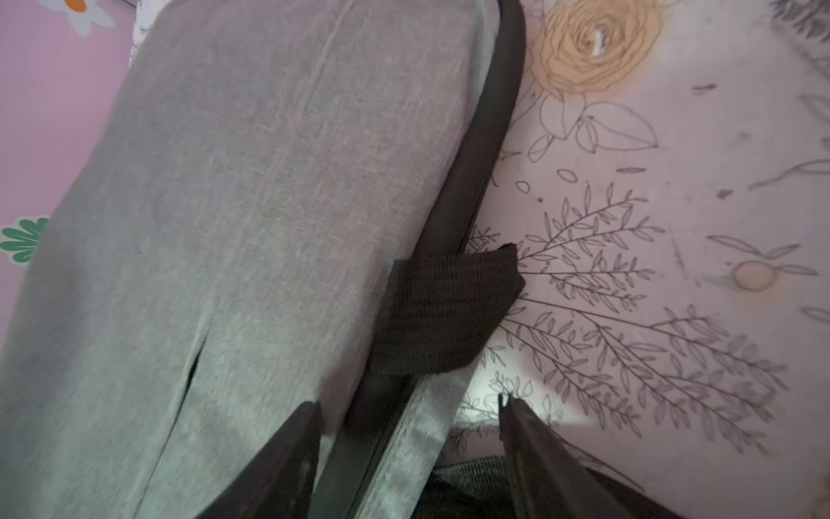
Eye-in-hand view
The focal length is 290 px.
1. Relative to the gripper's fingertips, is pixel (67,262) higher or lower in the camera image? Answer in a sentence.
In the camera image, pixel (67,262) appears higher than the gripper's fingertips.
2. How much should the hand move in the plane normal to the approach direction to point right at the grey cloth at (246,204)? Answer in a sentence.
Move the gripper 68 mm left and 52 mm up.
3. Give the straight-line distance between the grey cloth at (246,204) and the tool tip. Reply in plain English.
Distance from the fingertips to the grey cloth at (246,204): 100 mm.
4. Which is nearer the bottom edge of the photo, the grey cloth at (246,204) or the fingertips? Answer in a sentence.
The fingertips are closer to the bottom edge than the grey cloth at (246,204).
